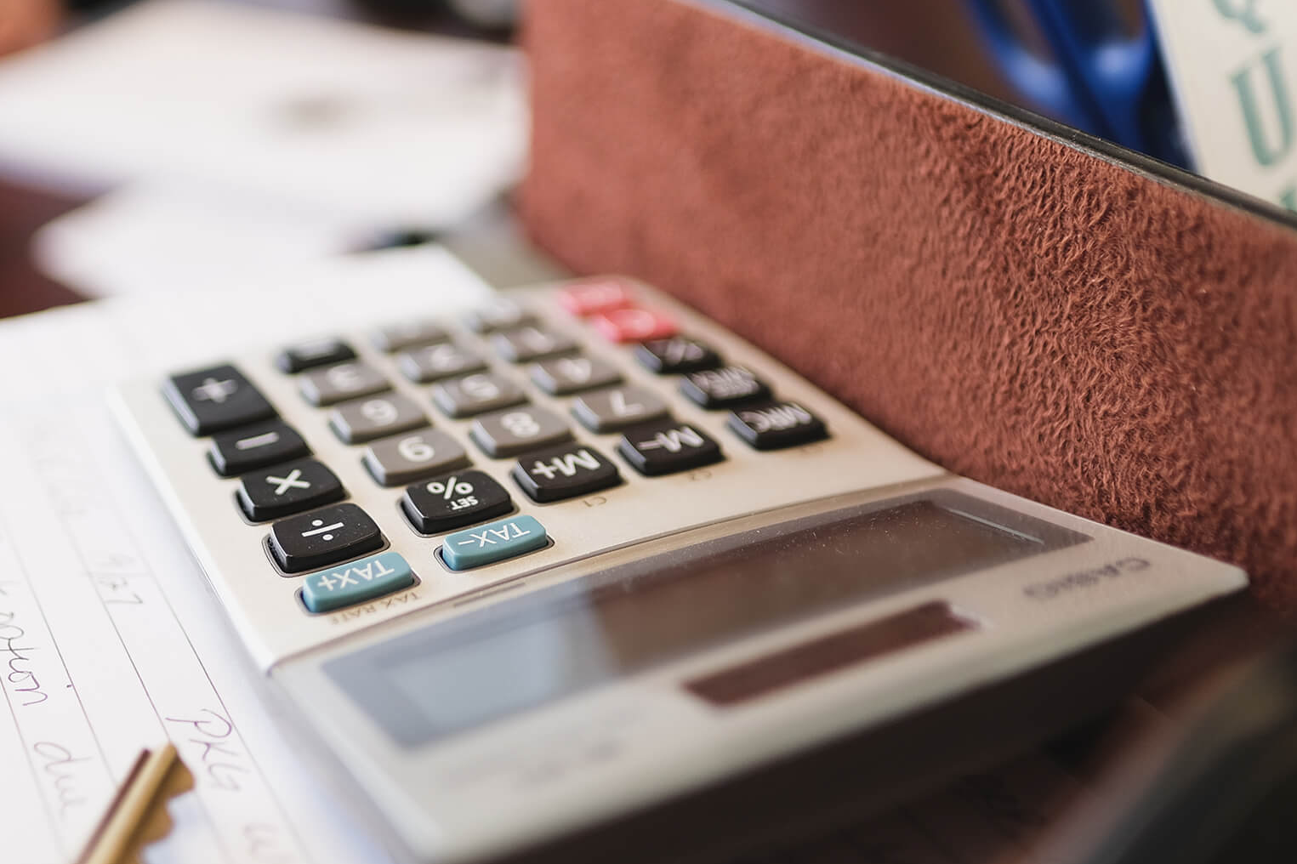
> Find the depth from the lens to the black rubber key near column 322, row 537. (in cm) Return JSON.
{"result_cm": 21.3}
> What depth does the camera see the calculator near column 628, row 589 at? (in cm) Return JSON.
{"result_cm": 20.4}
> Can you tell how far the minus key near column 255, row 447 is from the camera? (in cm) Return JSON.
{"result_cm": 23.2}
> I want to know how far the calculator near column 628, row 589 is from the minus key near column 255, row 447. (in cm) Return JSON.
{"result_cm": 5.6}
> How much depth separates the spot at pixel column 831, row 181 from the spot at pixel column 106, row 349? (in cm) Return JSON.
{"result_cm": 5.1}
